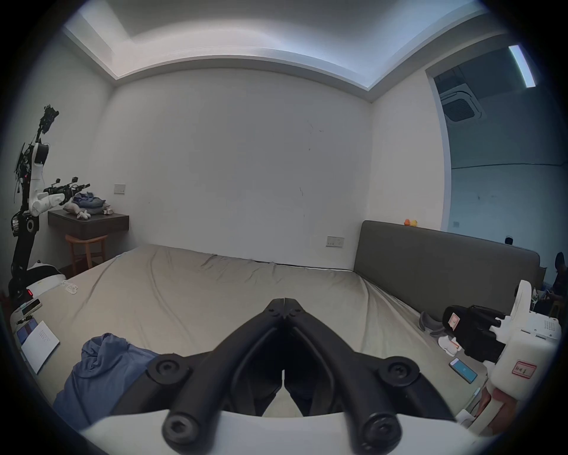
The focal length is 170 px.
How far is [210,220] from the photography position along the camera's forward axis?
4.338 feet

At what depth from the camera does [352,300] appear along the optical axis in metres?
0.907

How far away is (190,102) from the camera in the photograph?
1130mm

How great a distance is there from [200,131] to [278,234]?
1158 mm

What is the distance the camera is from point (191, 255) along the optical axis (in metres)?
1.219

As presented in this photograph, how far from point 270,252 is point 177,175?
106.2cm

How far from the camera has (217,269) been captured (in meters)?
1.093

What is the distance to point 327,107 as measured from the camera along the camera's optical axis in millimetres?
1364

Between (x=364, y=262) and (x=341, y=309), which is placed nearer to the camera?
(x=341, y=309)

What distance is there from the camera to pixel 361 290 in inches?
42.46

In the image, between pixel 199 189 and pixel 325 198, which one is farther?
pixel 325 198

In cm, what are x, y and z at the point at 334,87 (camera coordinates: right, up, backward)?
(54.0, 151.3, -134.9)

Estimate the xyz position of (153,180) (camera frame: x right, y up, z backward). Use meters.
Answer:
(-1.173, 0.429, -1.182)

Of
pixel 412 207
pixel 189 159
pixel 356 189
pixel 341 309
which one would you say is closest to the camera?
pixel 341 309

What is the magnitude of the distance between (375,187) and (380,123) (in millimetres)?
702

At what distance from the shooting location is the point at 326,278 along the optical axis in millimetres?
1244

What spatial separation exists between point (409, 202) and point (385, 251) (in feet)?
1.348

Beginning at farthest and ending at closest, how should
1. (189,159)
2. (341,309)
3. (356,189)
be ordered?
(356,189) → (189,159) → (341,309)

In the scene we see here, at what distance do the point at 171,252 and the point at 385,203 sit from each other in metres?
1.850

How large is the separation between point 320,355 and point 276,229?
4.502ft

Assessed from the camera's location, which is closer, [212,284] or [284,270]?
[212,284]

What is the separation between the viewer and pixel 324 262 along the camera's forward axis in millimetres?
1533

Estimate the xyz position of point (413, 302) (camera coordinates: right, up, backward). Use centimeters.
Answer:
(79.5, -45.7, -76.9)
